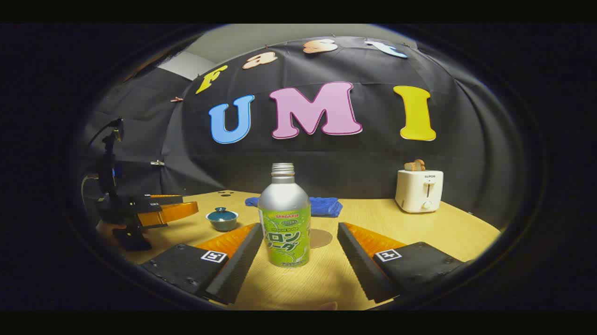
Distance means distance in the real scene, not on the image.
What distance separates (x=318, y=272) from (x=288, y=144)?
0.504 m

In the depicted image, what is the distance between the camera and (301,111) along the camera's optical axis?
513 millimetres

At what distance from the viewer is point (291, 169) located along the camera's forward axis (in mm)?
175

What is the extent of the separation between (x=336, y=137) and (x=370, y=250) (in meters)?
0.475

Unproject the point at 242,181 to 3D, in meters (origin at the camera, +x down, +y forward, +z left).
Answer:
(0.077, 0.678, 0.284)

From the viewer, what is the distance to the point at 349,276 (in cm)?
11.8

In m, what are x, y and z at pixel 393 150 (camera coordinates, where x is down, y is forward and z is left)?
(-0.082, 0.443, -0.360)

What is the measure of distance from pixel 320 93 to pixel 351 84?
0.140 metres

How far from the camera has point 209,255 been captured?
0.060m

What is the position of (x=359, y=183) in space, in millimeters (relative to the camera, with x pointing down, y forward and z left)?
(66, 511, -235)

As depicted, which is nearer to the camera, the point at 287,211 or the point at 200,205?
the point at 287,211

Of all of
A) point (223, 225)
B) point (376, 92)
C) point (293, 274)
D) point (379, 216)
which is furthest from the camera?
point (376, 92)

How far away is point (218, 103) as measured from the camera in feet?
1.982

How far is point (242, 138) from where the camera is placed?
61.1cm

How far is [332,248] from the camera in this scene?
20.2 cm

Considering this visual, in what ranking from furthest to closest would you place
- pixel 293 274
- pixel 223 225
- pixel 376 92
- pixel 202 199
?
pixel 202 199, pixel 376 92, pixel 223 225, pixel 293 274

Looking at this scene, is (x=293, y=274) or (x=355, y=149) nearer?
(x=293, y=274)

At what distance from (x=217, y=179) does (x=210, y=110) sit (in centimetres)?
45.9

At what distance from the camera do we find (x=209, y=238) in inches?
8.19

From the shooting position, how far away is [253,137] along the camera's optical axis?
0.596 meters

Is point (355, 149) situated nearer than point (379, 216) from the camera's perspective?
No

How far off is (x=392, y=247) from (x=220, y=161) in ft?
2.621

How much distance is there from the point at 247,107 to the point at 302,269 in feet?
2.246
